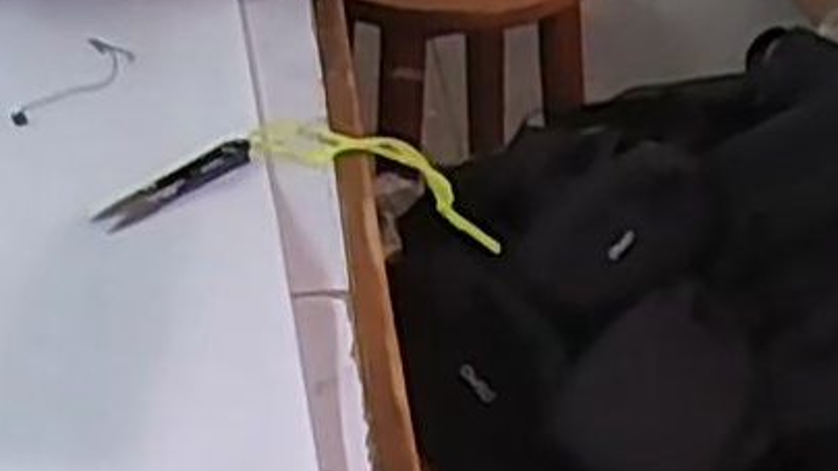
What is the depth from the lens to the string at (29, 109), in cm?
78.4
